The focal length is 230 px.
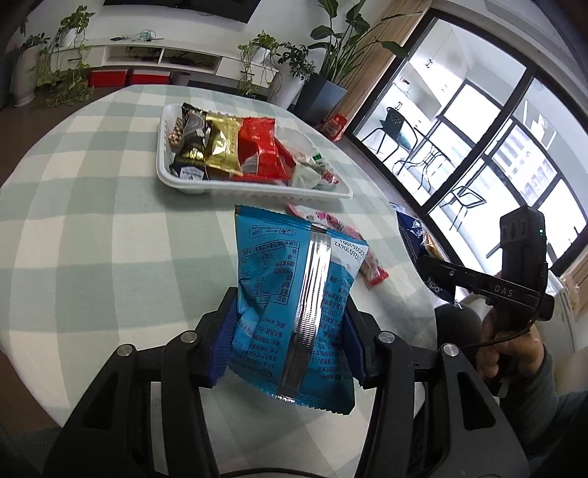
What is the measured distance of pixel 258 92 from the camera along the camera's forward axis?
2.007m

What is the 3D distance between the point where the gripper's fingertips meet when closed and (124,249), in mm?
158

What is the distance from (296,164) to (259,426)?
0.332 m

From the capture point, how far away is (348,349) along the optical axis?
8.6 cm

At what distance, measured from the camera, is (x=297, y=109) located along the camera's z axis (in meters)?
2.294

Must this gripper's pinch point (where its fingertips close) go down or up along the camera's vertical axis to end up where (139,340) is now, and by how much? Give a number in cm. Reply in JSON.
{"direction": "down", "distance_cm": 4.6}

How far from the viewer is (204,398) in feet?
0.422

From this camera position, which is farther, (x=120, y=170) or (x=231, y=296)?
(x=120, y=170)

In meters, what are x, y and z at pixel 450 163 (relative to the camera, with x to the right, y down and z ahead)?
(2.217, -0.984, 2.399)

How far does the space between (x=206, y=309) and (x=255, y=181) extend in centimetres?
18.6

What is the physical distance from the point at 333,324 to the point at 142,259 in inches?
6.82

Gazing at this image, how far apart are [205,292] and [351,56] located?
268.0 cm

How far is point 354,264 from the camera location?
0.111m

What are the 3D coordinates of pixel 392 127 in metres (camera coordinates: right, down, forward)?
(1.401, -1.442, 2.559)

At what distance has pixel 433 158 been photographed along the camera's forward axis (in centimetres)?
257.3

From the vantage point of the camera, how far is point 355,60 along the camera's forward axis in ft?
6.297

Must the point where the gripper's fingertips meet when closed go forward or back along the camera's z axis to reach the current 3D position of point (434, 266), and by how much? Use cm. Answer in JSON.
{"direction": "forward", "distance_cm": 7.0}

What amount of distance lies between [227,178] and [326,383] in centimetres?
26.1

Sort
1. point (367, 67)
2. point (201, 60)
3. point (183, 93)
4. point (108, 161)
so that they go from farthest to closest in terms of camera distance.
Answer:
point (367, 67), point (201, 60), point (183, 93), point (108, 161)

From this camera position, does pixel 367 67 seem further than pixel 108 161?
Yes

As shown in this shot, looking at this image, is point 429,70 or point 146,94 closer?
point 146,94

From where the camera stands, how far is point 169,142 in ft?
0.873

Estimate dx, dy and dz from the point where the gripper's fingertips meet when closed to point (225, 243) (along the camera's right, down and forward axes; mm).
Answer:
(-65, -26, 103)

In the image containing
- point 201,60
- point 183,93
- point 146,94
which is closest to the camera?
point 146,94

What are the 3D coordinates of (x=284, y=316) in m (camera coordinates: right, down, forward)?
(-0.001, 0.036, 0.095)

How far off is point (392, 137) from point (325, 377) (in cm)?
321.7

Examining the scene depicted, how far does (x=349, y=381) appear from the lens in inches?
3.34
